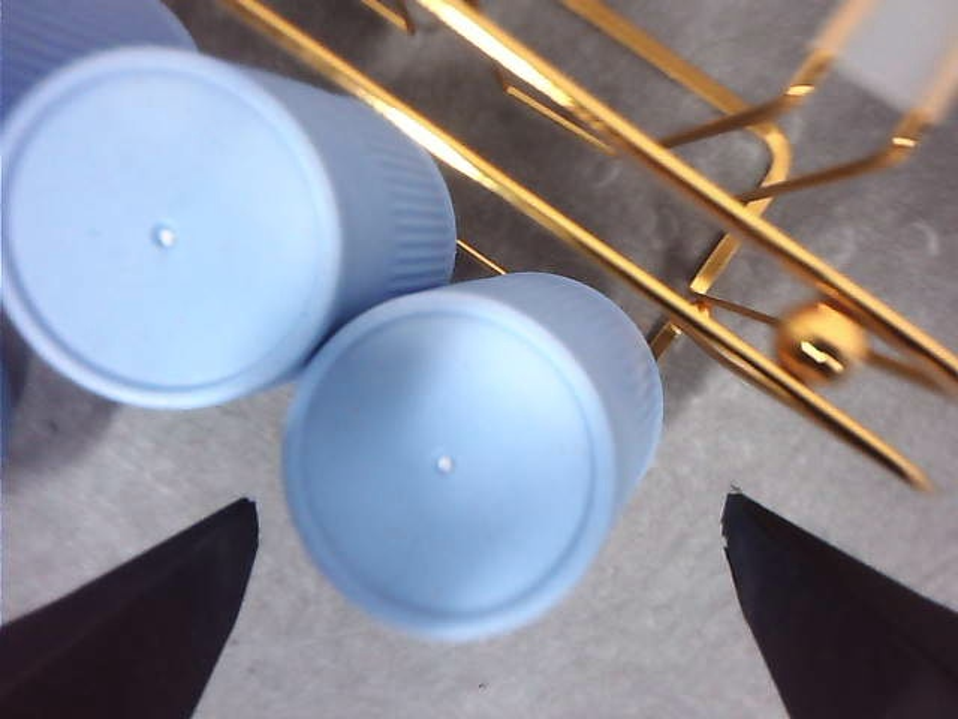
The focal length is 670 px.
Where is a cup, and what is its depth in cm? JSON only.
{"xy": [473, 427], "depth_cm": 11.4}
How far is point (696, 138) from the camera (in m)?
0.231
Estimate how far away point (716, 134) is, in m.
0.229
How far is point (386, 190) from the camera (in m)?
0.138
